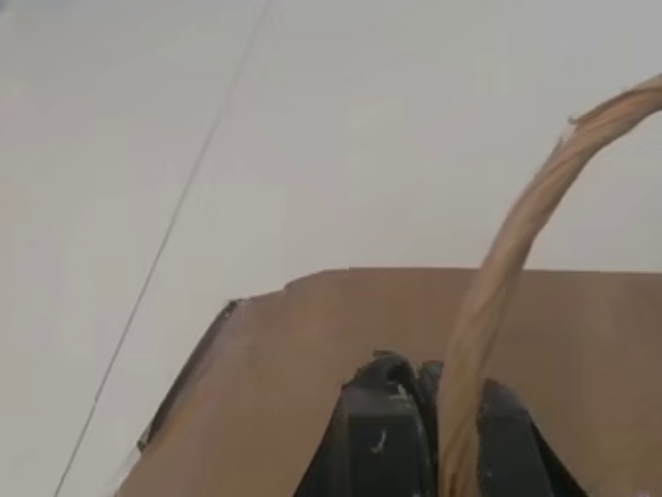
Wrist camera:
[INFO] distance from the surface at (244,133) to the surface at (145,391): 16.0 cm
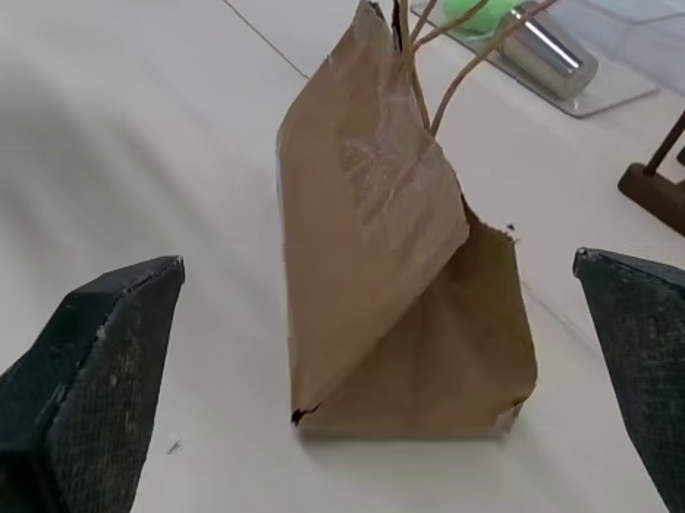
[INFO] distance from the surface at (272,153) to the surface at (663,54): 46.3 cm
